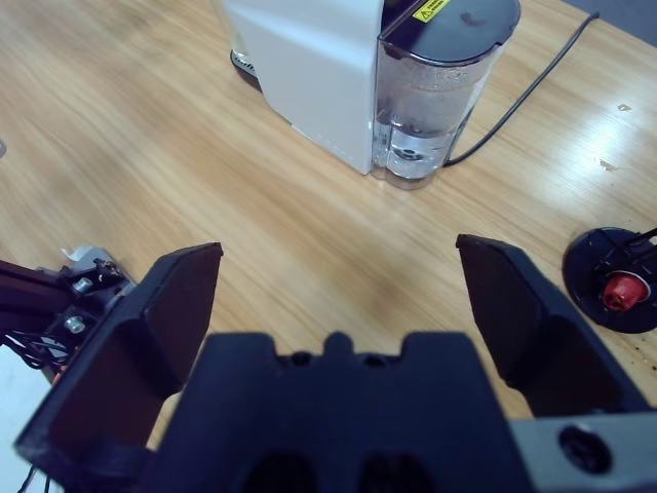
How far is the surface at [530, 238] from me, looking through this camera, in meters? roughly 0.331 m
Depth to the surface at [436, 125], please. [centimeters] roughly 26.0 cm
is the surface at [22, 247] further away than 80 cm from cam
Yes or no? no
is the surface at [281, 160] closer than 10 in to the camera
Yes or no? no
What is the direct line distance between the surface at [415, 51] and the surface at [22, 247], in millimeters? roughly 498 mm
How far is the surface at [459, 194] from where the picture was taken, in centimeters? roughly 35.3 cm
